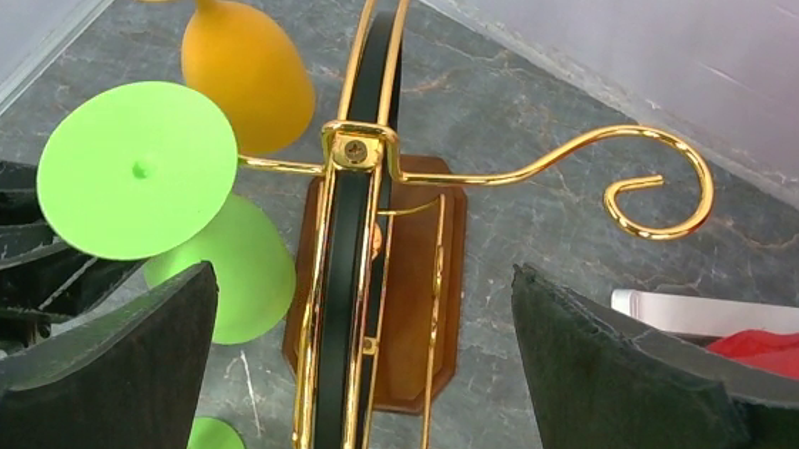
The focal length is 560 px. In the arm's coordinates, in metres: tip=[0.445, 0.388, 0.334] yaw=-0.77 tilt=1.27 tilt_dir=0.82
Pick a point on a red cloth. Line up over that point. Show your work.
Red cloth: pixel (794, 355)
Where the gripper would land: (366, 306)
Offset right in the image ≈ 0.219 m
Offset up in the image ≈ 0.000 m
Image right, in the arm's axes = (cos(yaw), sin(yaw)) = (cos(-0.77), sin(-0.77)) = (0.718, -0.696)
Image up, in the arm's axes = (-sin(yaw), cos(yaw)) = (0.696, 0.718)
Move = offset right · image right + offset up · image up = 0.219 · (0.718, -0.696) + 0.000 · (0.696, 0.718) = (0.157, -0.152) m
Goal = tip + move = (0.445, 0.388) + (0.157, -0.152) = (0.602, 0.236) m
Length of the move = √(0.157² + (-0.152)²) = 0.219 m
Lined up already (within 0.02 m)? 0.219 ≥ 0.02, so no
